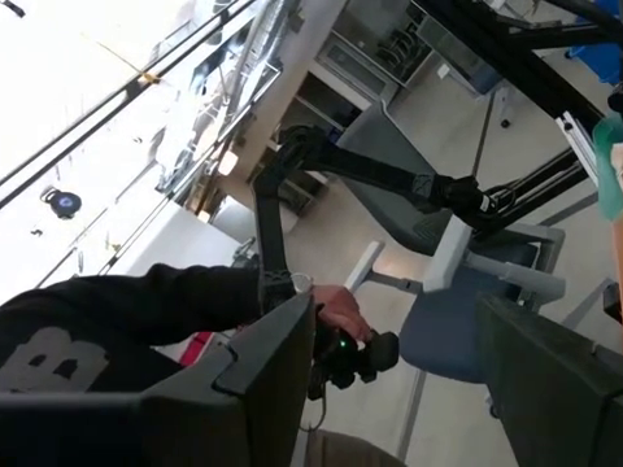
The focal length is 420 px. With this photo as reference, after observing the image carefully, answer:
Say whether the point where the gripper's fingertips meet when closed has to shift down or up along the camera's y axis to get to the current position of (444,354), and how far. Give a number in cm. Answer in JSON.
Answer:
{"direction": "down", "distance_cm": 32.3}

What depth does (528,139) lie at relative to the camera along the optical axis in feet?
8.092

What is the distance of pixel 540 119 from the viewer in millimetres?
2473

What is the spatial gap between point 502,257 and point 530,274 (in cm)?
10.7

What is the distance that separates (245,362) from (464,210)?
70.2cm

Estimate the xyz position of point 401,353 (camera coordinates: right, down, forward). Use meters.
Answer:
(0.304, 0.402, 1.372)

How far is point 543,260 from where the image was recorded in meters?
1.104

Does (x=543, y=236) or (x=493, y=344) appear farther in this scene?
(x=543, y=236)

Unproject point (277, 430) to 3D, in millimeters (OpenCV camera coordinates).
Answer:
(-6, 34, 73)

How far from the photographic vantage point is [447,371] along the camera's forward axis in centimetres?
114.4

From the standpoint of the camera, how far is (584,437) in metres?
0.058

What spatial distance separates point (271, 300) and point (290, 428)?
449 mm

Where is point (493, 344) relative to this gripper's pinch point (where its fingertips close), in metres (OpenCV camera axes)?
(0.019, 0.005, -0.020)

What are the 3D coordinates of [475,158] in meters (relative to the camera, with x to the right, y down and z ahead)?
(1.212, -0.550, 2.979)

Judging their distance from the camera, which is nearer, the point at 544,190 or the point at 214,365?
the point at 214,365

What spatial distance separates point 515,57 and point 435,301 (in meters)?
0.961

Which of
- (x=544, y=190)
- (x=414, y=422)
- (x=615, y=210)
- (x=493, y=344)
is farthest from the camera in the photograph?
(x=414, y=422)

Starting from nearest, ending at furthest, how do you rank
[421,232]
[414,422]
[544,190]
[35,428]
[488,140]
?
[35,428], [544,190], [421,232], [414,422], [488,140]

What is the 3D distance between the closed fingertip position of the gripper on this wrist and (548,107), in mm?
548

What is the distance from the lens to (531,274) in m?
1.014

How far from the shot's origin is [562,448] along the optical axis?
6.4 centimetres

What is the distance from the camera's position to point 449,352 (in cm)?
113.5

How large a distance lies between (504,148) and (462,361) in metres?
2.057

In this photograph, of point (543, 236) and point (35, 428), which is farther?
point (543, 236)

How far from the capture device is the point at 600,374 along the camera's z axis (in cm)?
5.9

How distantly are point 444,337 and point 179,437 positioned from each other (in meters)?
1.250

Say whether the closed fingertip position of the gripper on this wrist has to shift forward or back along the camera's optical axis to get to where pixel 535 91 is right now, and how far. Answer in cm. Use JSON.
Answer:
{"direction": "forward", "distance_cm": 41.5}
